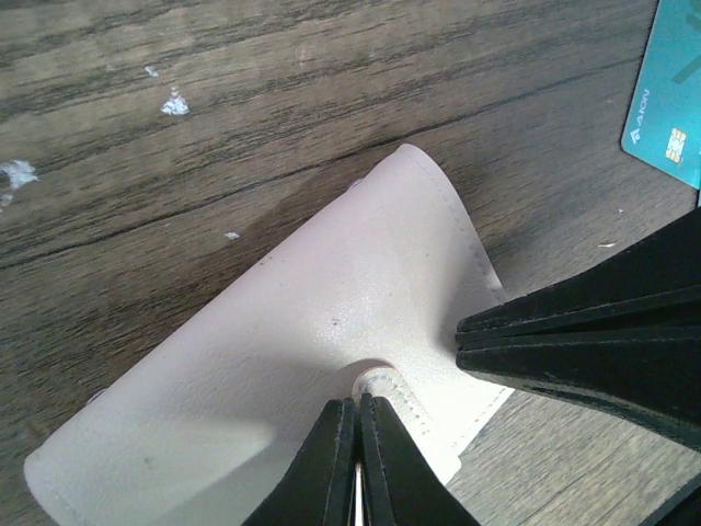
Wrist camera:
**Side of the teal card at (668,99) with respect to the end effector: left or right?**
Right

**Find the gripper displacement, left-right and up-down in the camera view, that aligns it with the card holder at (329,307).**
Left by 0.2 inches / up by 1.0 inches

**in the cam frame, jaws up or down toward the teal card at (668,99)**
Up

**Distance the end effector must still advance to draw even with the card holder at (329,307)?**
0.3 inches

